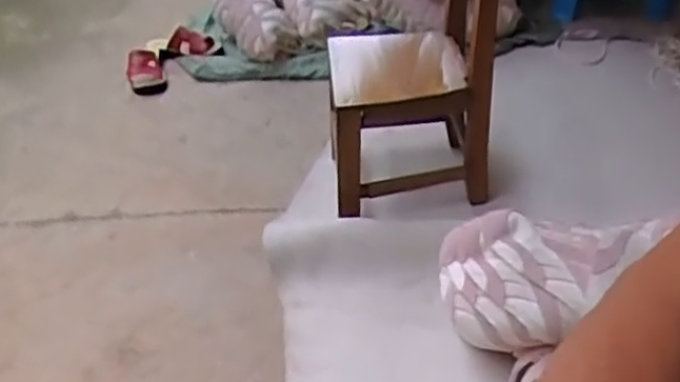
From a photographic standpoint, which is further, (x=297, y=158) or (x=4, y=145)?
(x=4, y=145)

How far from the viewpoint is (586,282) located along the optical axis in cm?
82.0

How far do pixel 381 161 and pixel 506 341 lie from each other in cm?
75.6

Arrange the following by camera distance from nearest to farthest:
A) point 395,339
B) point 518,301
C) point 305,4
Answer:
point 518,301
point 395,339
point 305,4

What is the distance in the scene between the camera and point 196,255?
1.376m

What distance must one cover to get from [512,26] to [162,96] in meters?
0.981

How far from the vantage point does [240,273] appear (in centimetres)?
133.8

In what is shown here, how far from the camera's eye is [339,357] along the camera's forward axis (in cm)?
106.4

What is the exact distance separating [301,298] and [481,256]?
373mm

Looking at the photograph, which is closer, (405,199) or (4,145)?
(405,199)

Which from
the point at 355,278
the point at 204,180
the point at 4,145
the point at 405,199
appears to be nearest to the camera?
the point at 355,278

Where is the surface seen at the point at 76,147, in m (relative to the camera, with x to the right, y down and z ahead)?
(-0.639, -0.106, 1.844)

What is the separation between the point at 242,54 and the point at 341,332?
124.5cm

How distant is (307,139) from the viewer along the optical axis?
5.606ft

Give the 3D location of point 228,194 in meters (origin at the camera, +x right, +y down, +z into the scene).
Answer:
(-0.220, 0.006, 1.474)

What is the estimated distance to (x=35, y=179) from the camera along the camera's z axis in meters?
1.749

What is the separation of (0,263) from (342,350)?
2.482 ft

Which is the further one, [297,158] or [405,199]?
[297,158]

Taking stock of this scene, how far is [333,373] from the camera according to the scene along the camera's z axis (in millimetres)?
1044

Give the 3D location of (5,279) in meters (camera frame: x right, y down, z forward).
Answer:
(-0.612, 0.164, 1.408)

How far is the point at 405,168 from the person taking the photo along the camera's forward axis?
5.328ft

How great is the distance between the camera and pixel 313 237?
1.263 metres

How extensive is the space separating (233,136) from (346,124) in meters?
0.590
